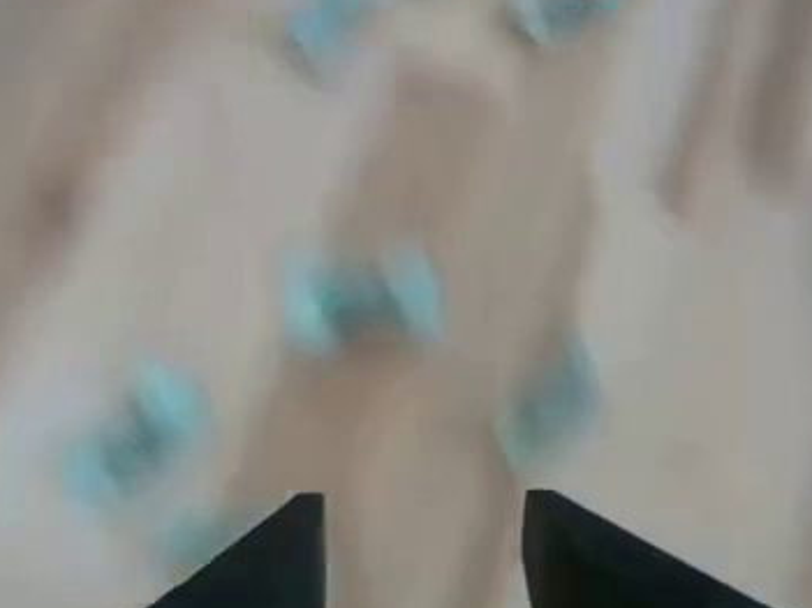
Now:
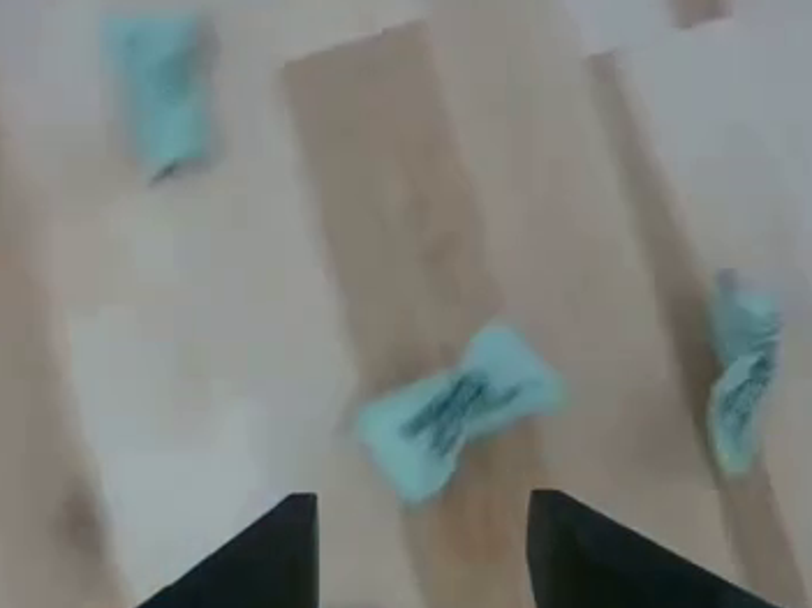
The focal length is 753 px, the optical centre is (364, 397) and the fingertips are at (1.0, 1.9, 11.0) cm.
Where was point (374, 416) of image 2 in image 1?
[306, 277]
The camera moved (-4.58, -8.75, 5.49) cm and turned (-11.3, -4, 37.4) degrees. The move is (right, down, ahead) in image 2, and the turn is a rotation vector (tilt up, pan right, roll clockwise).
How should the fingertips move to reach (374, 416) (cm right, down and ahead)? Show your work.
In image 1: (306, 277)
Lens distortion: small
With the camera's turn undone = (306, 277) rotated by (11.3, 4, -37.4) degrees = (242, 177)
Disparity in y = 177 - 416 = -239 px
Pixels from centre = 177 - 397 = -220 px
Depth = (focal length · move down - pixels from centre · move ahead) / disparity = (753 · (-8.75) - (-220) · 5.49) / (-239) = (-6588.75 - (-1207.8)) / (-239) = -5380.95 / (-239) = 22.5 cm
Right of the camera = (x - centre x) · depth / focal length = (374 - 364) · 22.5 / 753 = 0.3 cm
Down from the camera = (y - centre y) · depth / focal length = (416 - 397) · 22.5 / 753 = 0.6 cm
From the fingertips = (right, down, depth) - fingertips = (0.3, 0.6, 22.5) - (1.0, 1.9, 11.0) = (-0.7, -1.3, 11.5) cm
Would closing now pinch that exact spot? no
